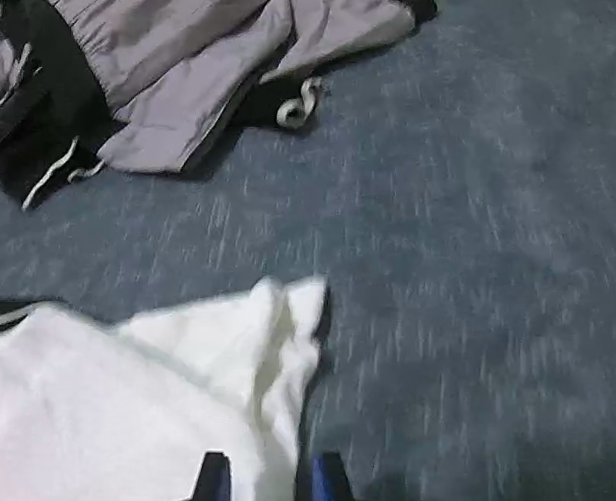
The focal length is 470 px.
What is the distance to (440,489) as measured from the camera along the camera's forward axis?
0.461 ft

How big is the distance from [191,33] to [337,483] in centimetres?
34.0

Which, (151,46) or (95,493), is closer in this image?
(95,493)

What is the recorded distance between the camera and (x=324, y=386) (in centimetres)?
17.6

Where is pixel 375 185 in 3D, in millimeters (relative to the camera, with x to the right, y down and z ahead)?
(35, -35, 245)

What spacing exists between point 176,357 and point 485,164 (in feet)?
0.61

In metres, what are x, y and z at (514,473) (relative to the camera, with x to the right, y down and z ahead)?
(0.074, 0.073, 0.138)

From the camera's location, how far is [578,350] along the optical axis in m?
0.16

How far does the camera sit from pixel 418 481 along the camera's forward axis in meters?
0.14

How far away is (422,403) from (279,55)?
274 mm

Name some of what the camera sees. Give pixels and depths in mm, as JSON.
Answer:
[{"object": "folded white shirt", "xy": [92, 435], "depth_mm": 148}]

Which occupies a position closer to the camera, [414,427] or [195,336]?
[414,427]

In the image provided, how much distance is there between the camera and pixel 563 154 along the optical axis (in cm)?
23.5

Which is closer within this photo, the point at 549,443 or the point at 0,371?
the point at 549,443

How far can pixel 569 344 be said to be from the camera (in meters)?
0.17

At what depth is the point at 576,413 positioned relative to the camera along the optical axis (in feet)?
0.48

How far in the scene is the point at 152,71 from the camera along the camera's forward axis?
321mm

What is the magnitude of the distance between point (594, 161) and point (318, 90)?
180 millimetres
